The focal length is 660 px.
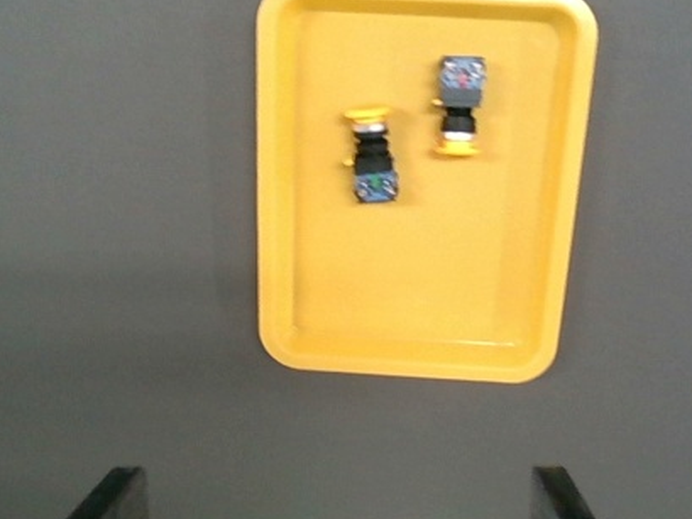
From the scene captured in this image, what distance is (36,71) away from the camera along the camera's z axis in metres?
0.575

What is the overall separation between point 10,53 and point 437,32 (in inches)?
14.44

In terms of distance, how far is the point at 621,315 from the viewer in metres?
0.584

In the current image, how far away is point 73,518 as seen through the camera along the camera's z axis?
127mm

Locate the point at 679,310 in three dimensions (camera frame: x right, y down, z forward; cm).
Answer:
(30.1, 4.6, 57.7)

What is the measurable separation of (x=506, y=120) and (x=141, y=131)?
1.039 ft

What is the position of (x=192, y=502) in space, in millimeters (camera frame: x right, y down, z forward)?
(-160, 254, 686)

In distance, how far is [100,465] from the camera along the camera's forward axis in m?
0.684

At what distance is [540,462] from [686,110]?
35.1 cm

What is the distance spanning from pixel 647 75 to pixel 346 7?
25.2cm

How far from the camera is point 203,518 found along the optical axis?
2.265 feet

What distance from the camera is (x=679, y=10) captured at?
1.671ft

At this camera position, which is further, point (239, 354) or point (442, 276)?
point (239, 354)

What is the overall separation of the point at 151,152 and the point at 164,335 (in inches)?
6.87

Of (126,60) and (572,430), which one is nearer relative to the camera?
(126,60)

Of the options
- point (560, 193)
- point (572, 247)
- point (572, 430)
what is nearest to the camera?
point (560, 193)

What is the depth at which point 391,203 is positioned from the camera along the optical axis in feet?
1.888

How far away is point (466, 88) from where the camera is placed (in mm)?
513

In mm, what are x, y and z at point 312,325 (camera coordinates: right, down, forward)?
(-31, 62, 616)

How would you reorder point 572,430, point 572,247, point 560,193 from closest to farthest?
point 560,193, point 572,247, point 572,430

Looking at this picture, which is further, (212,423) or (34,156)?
(212,423)

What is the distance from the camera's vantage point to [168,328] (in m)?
0.633

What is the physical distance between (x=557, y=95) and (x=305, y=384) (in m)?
0.349
